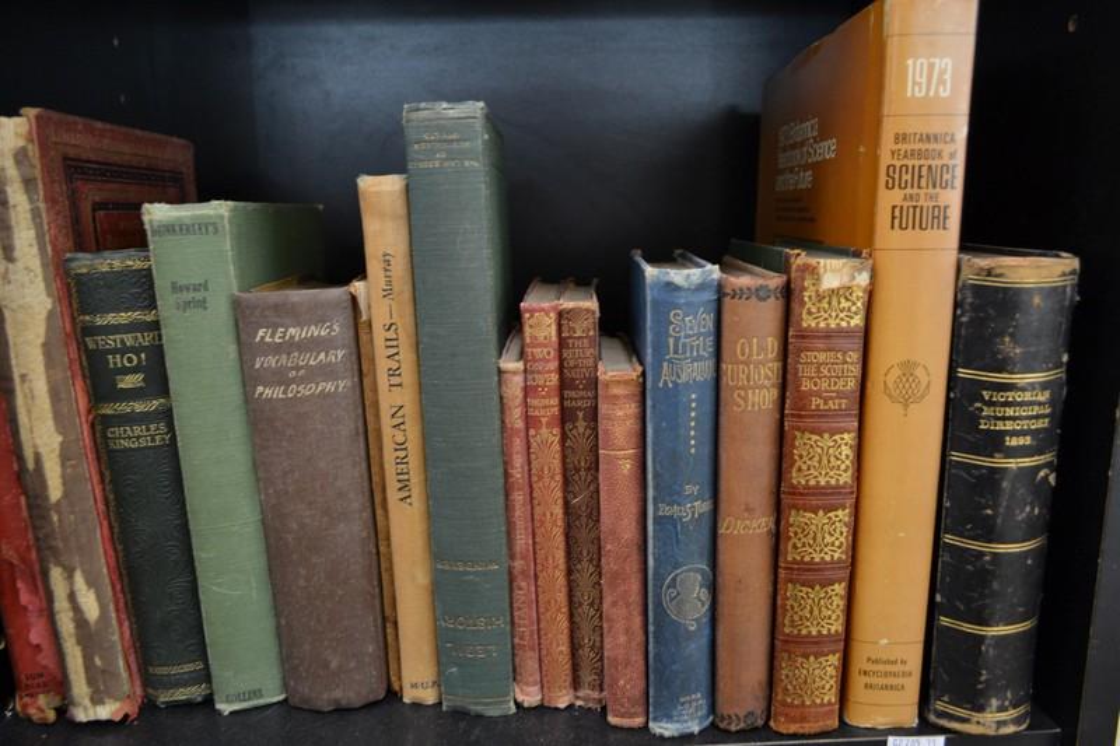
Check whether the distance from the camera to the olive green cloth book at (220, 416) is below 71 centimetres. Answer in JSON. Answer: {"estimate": true}
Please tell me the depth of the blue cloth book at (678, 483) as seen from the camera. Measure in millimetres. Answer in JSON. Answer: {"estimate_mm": 410}
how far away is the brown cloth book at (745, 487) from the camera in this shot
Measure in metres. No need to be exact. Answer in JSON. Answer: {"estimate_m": 0.41}
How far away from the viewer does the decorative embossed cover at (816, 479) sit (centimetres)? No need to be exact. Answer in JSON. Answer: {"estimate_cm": 41}
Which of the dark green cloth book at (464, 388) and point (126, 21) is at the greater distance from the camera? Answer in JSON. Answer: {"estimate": "point (126, 21)"}
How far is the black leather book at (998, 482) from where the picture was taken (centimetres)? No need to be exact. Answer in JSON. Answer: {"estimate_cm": 40}
